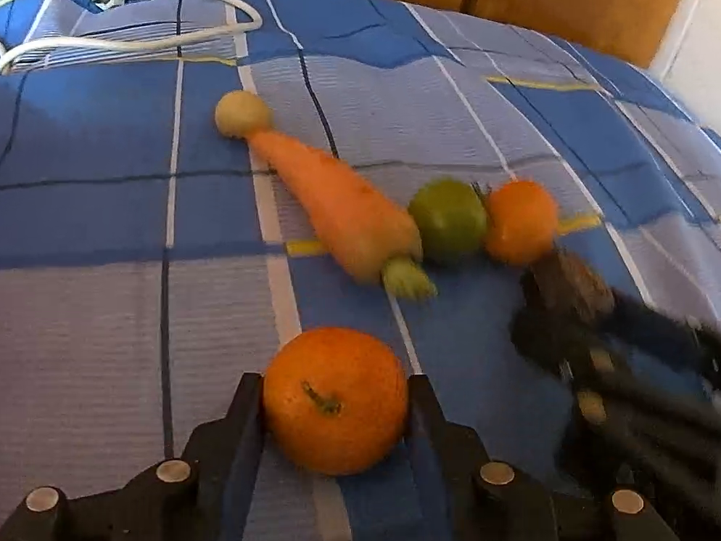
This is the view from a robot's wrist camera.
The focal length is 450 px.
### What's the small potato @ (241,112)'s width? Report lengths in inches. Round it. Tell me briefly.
Close to 1 in.

